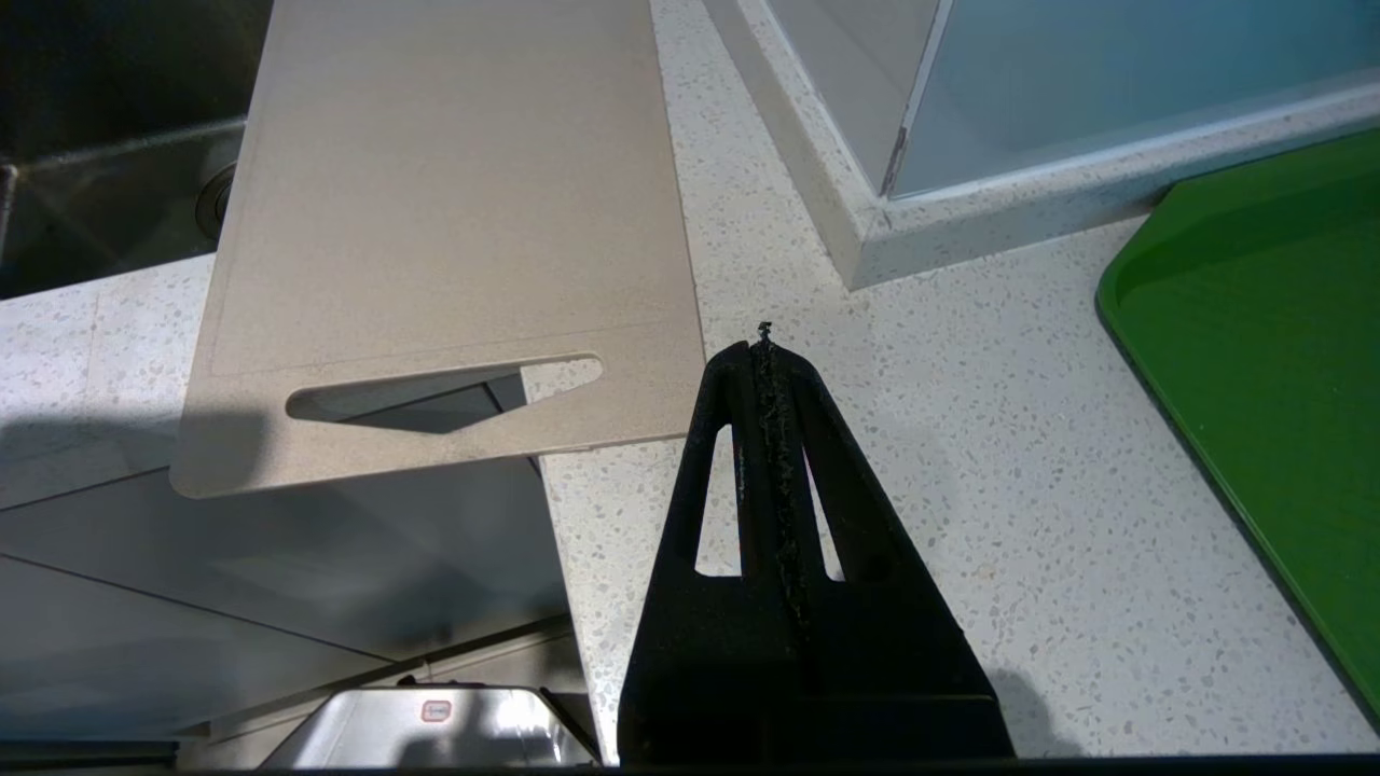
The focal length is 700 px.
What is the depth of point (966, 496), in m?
0.308
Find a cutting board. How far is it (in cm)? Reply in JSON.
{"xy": [453, 205], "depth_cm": 38.7}
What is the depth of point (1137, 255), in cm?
34.4
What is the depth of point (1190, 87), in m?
0.312
